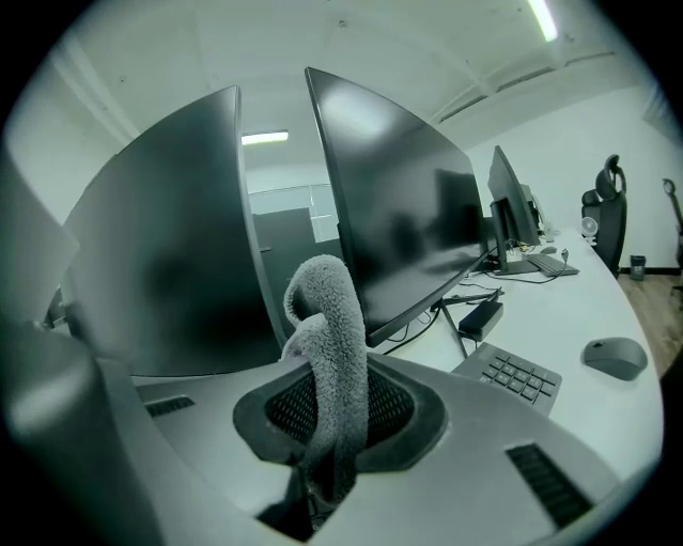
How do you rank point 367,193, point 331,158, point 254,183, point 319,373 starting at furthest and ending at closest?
point 254,183
point 367,193
point 331,158
point 319,373

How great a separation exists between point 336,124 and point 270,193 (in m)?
2.896

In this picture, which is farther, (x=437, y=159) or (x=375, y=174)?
(x=437, y=159)

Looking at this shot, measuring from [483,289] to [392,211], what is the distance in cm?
51.0

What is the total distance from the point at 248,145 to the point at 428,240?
360.4 cm

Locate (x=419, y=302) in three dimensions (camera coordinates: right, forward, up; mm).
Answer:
(117, 227, -45)

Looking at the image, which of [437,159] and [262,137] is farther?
[262,137]

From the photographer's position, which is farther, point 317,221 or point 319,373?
point 317,221

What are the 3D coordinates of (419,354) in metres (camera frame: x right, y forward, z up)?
(0.147, 0.268, -0.153)

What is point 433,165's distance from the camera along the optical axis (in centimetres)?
27.0

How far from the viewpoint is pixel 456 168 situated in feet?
1.164

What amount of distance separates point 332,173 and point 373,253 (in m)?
0.097

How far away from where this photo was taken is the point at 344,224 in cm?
16.0

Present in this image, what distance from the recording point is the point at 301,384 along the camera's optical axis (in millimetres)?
75

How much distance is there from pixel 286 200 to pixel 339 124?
283.6 cm

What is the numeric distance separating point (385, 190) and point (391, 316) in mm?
161

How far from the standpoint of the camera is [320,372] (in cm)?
7.5

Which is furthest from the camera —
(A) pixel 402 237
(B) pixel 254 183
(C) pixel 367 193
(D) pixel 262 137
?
(B) pixel 254 183

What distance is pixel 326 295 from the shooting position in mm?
77

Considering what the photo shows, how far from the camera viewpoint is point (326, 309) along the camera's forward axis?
7.6cm

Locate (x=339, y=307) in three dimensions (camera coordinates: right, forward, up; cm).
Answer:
(-0.1, 7.6, -1.6)

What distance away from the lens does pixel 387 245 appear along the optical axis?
0.626 ft

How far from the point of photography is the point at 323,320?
76 mm
